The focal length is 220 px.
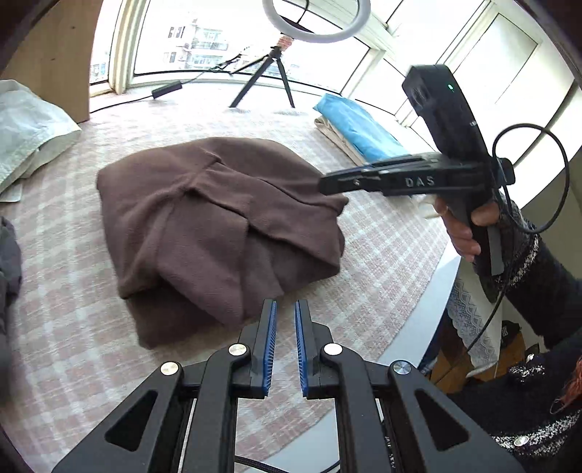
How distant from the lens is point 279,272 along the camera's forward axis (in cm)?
21.0

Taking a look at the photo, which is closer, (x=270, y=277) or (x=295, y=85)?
(x=270, y=277)

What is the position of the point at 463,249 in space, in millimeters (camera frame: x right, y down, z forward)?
(165, 4, 161)

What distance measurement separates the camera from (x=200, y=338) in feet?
0.573

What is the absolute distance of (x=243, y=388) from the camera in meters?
0.063

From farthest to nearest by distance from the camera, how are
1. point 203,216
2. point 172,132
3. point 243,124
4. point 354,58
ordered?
point 354,58 → point 243,124 → point 172,132 → point 203,216

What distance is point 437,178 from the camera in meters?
0.121

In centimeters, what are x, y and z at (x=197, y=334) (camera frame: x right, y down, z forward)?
(-7.9, 7.8, 17.6)

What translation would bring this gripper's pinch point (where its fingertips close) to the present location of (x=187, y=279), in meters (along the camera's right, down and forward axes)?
(-0.070, -0.010, 0.016)

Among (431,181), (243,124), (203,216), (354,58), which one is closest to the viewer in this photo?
(431,181)

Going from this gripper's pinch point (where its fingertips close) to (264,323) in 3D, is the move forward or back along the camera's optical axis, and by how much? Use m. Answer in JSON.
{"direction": "back", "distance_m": 0.036}

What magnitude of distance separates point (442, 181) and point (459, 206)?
0.040m

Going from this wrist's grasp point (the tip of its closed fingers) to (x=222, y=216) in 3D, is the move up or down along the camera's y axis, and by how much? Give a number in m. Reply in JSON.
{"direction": "up", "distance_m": 0.059}

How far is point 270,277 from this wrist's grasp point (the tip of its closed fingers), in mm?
68

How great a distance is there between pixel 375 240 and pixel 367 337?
16.6 cm

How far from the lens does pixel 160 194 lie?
160 millimetres

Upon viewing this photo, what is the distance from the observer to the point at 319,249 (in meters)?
0.227

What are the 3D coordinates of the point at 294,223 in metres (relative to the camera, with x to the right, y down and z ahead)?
(0.007, -0.022, 0.227)

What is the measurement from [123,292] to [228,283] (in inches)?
3.28

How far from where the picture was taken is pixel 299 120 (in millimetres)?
501

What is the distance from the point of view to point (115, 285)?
16.4cm

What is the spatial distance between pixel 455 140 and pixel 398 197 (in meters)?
0.380

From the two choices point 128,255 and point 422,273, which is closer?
point 128,255

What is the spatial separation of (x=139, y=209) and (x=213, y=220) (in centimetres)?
6.3

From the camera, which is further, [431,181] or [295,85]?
[295,85]

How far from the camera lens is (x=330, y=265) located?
0.238m

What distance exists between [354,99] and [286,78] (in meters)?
0.538
